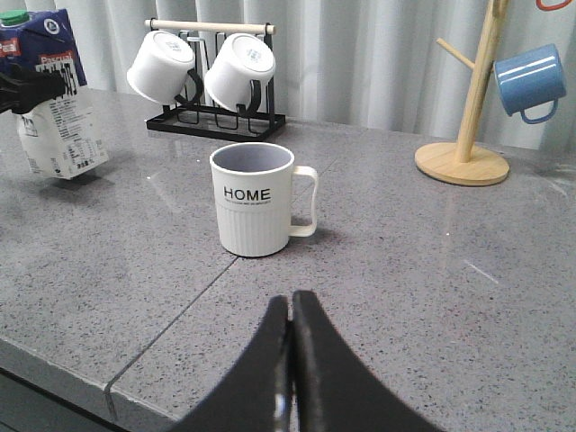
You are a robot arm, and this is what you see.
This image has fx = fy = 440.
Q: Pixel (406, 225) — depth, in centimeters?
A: It's about 50.9cm away.
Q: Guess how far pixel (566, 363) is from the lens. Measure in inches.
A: 13.1in from the camera.
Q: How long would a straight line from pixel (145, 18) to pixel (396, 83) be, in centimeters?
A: roughly 55.4cm
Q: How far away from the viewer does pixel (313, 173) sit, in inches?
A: Estimated at 17.3in.
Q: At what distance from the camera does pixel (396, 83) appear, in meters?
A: I'd estimate 0.784m.
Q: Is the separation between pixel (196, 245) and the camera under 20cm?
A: nope
